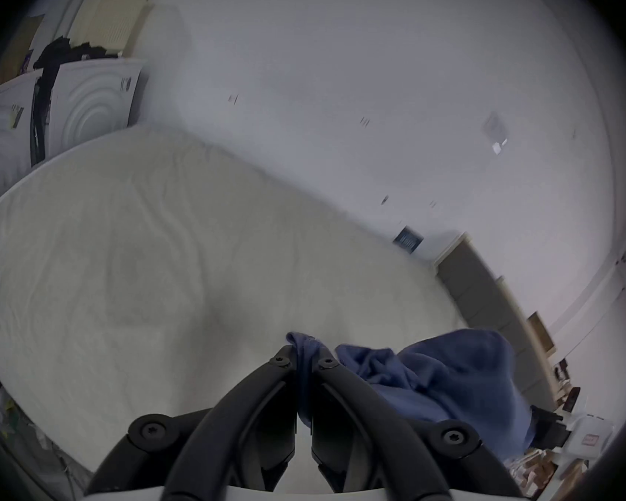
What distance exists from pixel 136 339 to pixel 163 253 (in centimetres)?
19.7

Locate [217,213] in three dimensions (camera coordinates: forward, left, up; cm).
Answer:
(56.4, 27.5, 10.8)

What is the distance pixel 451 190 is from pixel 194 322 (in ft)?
4.474

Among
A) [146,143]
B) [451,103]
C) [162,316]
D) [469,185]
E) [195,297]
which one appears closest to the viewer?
[162,316]

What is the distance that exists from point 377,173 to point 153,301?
110.6 cm

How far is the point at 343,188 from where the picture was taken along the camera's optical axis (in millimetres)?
1113

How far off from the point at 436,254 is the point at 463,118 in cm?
90.2

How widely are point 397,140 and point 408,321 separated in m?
0.870

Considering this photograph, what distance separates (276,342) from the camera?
0.387m

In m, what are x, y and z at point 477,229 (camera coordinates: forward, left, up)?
(1.177, -1.146, 0.148)

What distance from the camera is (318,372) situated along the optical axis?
0.249 feet

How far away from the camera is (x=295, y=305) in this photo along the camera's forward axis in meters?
0.486

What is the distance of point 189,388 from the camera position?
24.4 centimetres

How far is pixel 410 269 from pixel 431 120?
809 mm

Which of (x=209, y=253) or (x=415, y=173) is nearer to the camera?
(x=209, y=253)

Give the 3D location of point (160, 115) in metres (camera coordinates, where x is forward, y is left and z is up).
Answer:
(0.872, 0.909, 0.816)

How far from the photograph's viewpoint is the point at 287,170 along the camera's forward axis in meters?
1.073

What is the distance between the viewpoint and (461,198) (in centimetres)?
107.3

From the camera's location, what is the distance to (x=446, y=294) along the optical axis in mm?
1056

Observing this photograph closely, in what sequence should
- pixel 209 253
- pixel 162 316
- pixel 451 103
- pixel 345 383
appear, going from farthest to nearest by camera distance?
1. pixel 451 103
2. pixel 209 253
3. pixel 162 316
4. pixel 345 383

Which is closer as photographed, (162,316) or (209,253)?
(162,316)

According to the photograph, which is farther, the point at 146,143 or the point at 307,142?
the point at 307,142

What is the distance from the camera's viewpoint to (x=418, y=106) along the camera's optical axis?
32.35 inches
